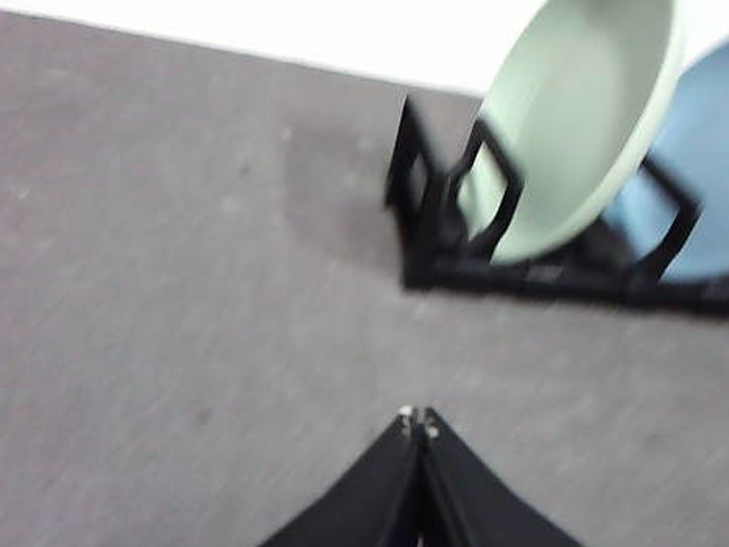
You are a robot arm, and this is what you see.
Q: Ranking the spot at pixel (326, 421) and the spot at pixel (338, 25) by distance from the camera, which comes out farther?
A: The spot at pixel (338, 25) is further.
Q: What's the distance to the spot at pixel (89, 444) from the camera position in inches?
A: It's 11.3 in away.
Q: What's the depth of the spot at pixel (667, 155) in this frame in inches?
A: 20.7 in or so.
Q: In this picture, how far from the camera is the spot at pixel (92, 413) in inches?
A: Somewhere near 11.8 in.
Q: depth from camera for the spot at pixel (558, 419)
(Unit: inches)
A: Around 13.7 in.
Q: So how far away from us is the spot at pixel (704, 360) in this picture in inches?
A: 16.5 in from the camera.
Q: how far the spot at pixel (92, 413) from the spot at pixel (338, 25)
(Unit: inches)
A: ~21.7 in
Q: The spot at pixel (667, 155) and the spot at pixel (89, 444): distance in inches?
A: Around 17.4 in, point to point.
